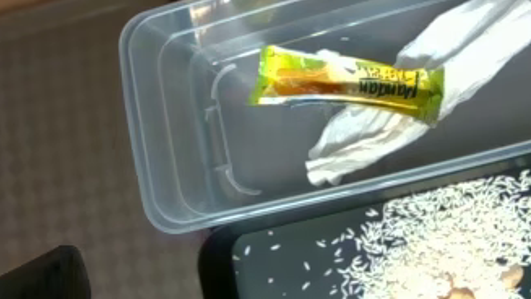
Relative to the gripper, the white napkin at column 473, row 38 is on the right.
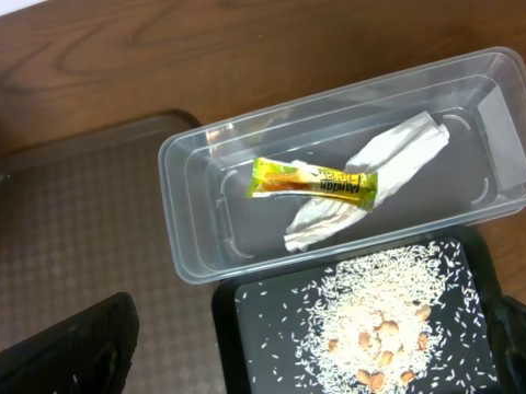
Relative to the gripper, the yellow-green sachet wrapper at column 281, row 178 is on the left.
